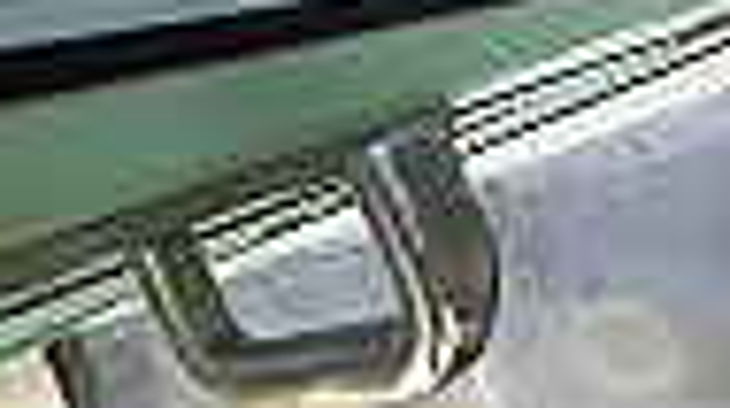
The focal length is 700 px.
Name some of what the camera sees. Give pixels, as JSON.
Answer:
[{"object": "looped metal handle", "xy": [464, 257]}]

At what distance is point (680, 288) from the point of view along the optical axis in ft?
4.075

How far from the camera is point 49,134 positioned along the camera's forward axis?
14.3 centimetres

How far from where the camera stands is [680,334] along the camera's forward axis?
4.175 feet

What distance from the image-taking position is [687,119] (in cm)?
113.1

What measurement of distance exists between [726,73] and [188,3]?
1096 mm

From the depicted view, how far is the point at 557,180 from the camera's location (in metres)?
1.362

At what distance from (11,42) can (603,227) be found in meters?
1.304

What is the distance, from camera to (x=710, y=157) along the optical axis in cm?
112.5

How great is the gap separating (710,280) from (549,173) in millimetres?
355

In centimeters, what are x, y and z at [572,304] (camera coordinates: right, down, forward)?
(43.5, 21.0, 143.9)

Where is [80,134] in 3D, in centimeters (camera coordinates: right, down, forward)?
(-6.0, -1.5, 14.9)

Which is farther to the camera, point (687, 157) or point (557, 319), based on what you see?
point (557, 319)

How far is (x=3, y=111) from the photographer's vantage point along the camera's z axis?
0.130 m

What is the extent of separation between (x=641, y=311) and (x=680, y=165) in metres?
0.314

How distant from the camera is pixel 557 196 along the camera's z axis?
137.4 cm
